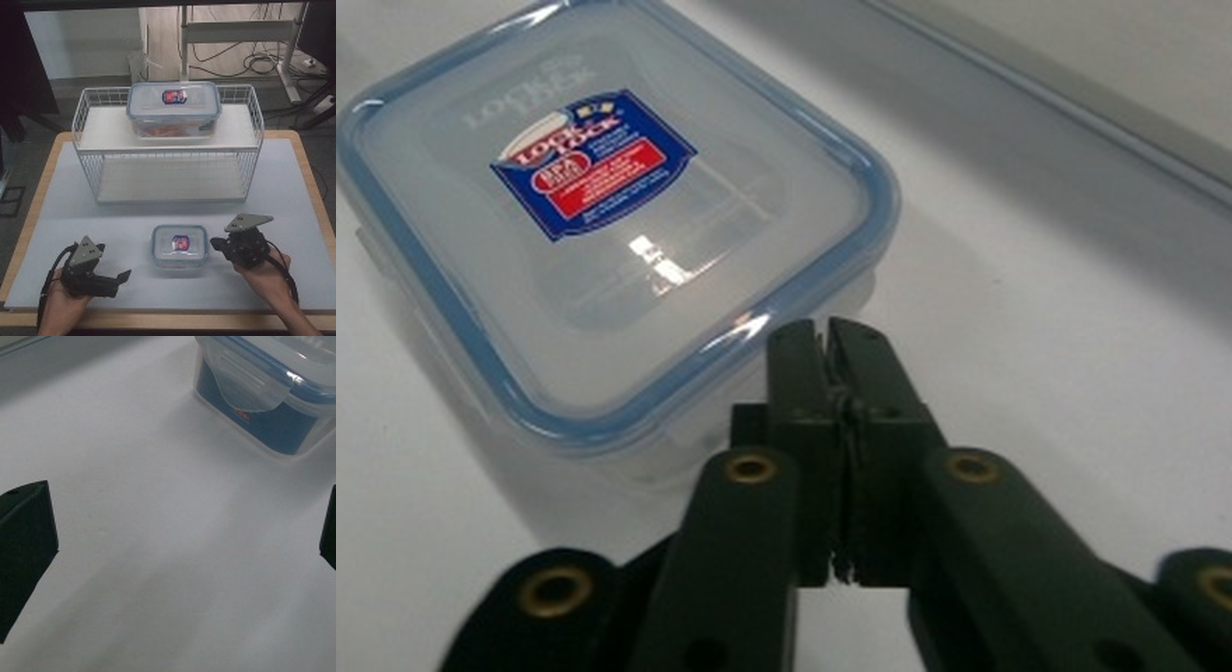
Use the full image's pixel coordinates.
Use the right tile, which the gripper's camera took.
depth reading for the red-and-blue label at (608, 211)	12.5 cm
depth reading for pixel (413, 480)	15.2 cm
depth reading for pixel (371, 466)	15.5 cm
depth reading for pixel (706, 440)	14.9 cm
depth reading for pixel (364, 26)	24.9 cm
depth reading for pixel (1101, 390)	15.6 cm
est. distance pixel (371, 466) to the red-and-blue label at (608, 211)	9.8 cm
